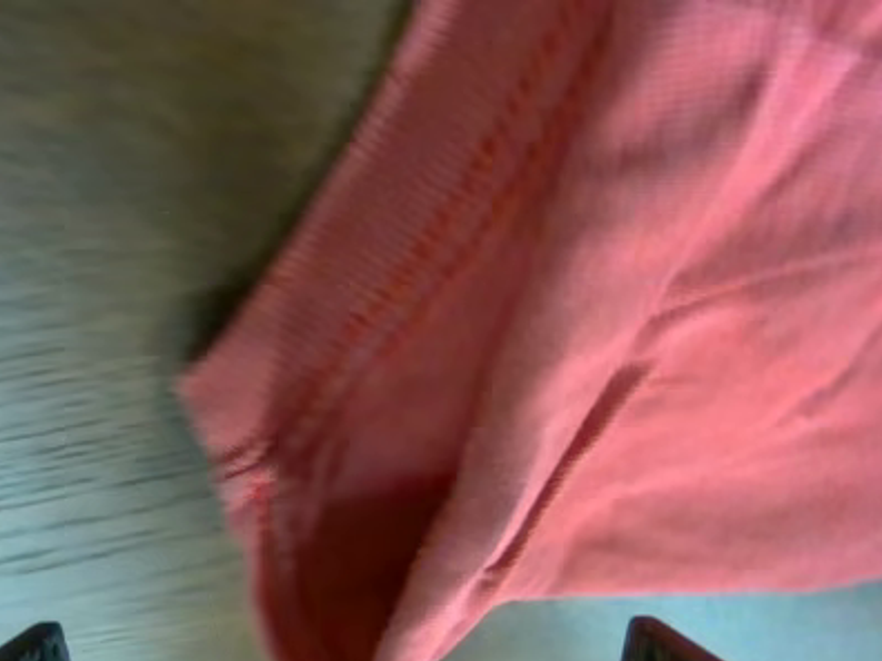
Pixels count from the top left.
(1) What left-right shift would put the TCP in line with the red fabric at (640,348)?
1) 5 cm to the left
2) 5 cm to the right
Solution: 2
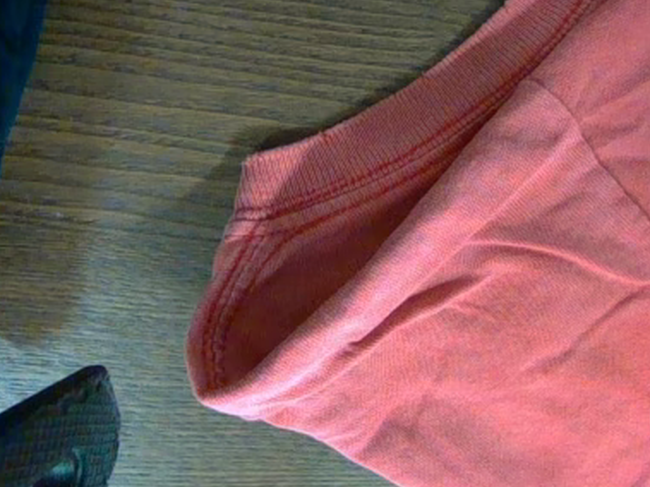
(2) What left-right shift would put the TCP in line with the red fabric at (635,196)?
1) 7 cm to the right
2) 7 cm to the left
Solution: 1
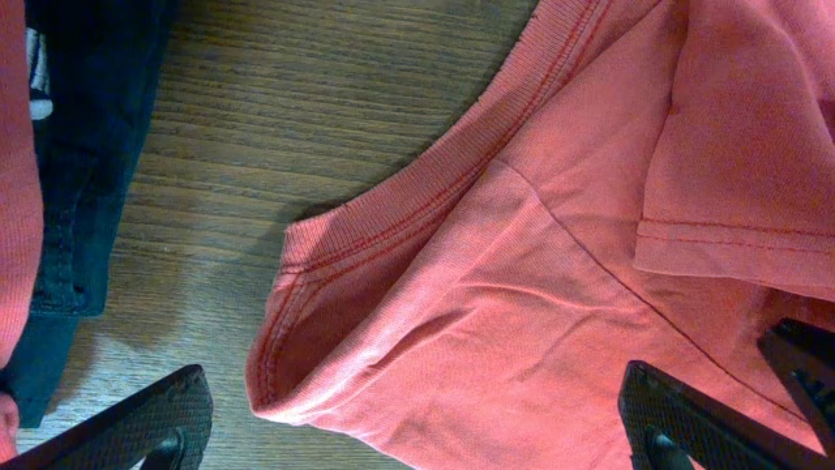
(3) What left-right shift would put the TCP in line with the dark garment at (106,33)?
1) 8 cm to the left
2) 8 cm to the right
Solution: 1
